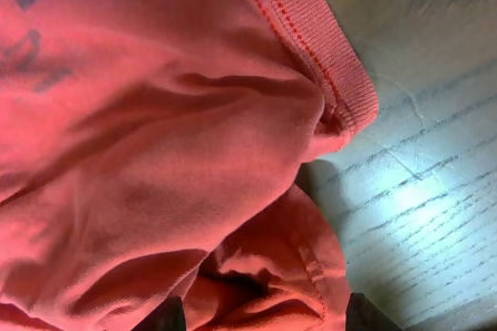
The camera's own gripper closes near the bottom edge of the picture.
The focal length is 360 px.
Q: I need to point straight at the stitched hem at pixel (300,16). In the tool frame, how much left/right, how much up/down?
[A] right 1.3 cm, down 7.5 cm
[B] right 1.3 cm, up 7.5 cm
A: B
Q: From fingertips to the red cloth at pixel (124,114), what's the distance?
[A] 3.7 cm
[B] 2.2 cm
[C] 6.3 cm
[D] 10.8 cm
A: D
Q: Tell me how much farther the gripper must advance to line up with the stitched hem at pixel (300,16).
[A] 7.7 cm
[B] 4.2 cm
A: A
